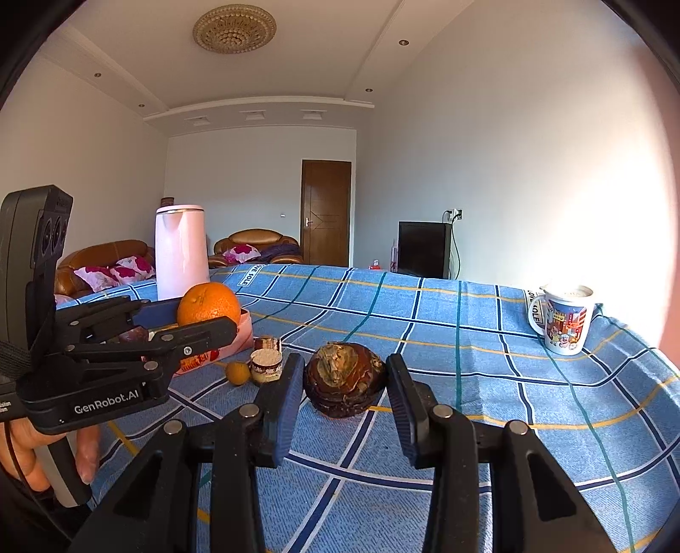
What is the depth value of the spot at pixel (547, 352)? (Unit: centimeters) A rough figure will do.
31 centimeters
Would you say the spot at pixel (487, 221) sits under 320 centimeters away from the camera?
yes
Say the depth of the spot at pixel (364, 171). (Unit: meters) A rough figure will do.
3.82 meters
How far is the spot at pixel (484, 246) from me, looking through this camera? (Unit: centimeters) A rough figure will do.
142 centimeters
